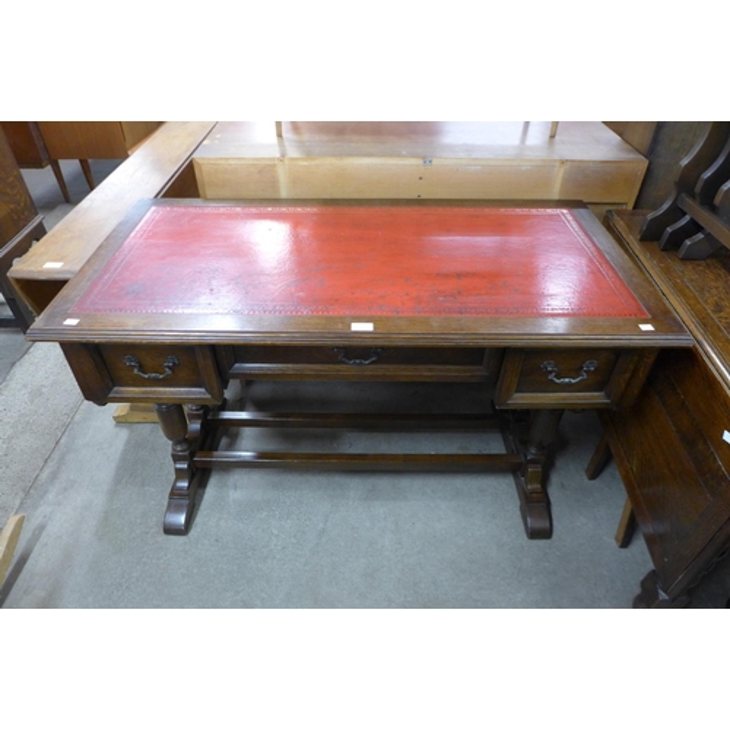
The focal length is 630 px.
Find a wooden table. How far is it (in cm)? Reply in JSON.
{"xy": [362, 323], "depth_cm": 123.0}
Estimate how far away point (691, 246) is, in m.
1.42
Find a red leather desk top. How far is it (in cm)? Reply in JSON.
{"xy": [362, 262], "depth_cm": 139.1}
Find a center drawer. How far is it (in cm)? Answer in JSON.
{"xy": [361, 362], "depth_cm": 131.6}
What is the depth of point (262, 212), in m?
1.57
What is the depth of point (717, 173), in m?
1.36
